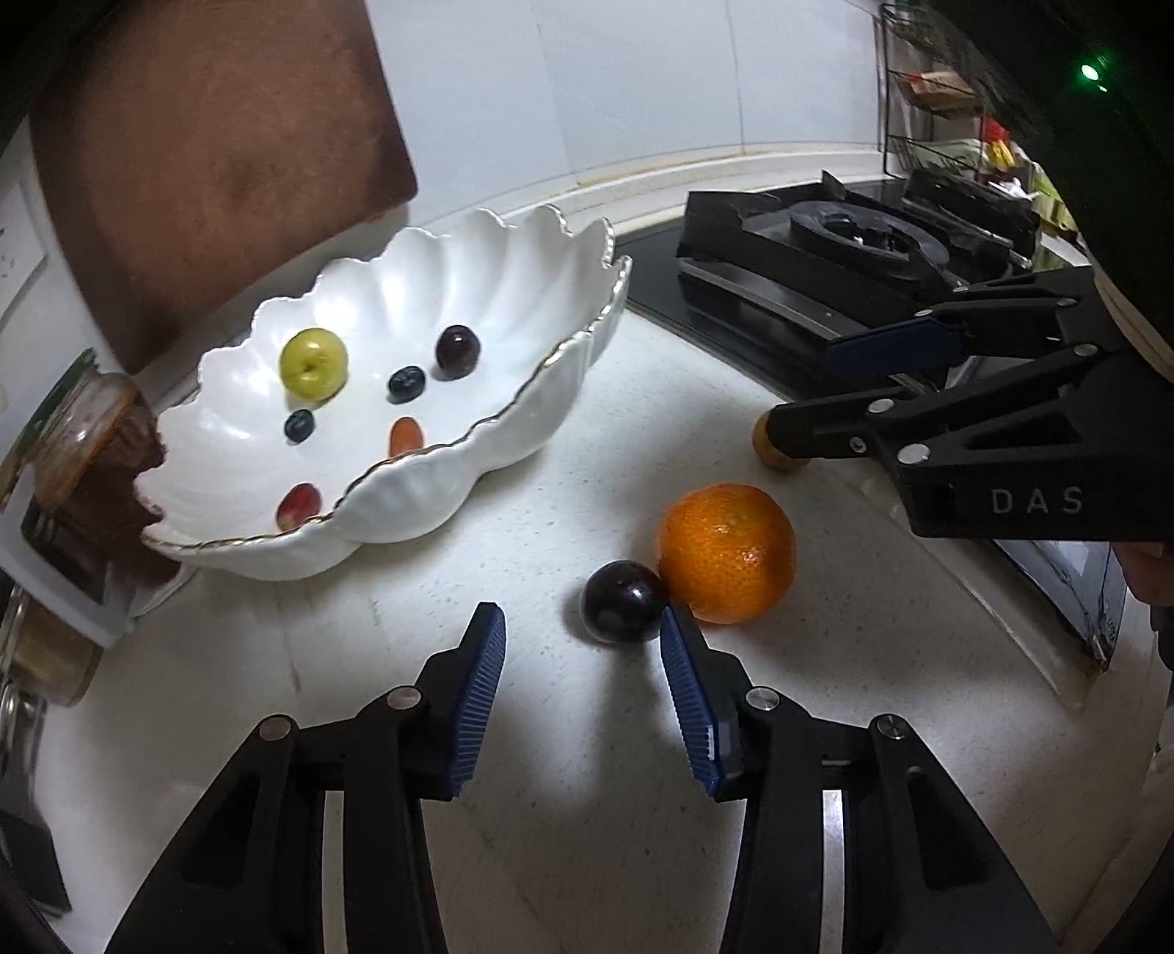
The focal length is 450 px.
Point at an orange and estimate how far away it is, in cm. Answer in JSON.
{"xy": [727, 541], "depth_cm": 12.3}
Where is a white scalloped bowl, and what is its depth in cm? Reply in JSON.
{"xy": [540, 293], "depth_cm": 25.3}
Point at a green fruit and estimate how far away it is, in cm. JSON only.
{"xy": [312, 365], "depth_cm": 23.1}
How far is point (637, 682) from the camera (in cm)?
13.5
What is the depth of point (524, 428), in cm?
14.4
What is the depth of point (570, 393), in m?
0.155
